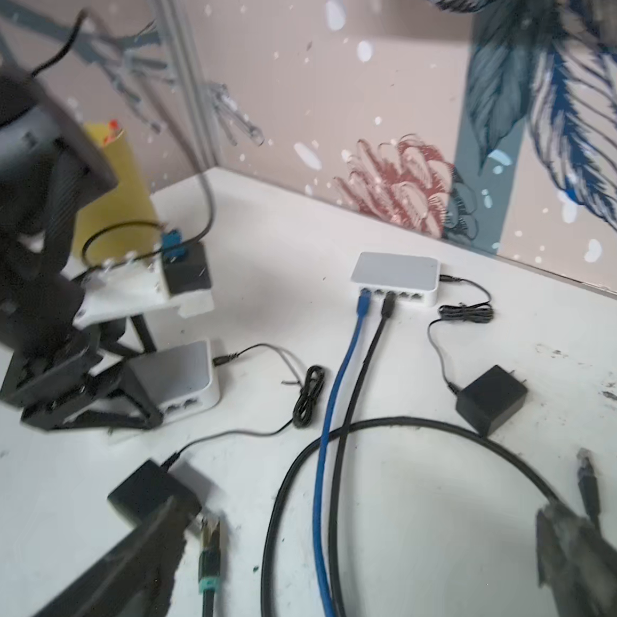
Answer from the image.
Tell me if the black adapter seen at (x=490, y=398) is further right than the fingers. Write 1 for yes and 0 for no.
1

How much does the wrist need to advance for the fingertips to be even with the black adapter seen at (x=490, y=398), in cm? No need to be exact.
Still 17 centimeters.

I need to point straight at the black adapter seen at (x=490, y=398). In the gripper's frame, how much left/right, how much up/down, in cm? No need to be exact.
It's 11 centimeters right and 10 centimeters down in the gripper's frame.

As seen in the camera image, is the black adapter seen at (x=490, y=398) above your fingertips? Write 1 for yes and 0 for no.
1.

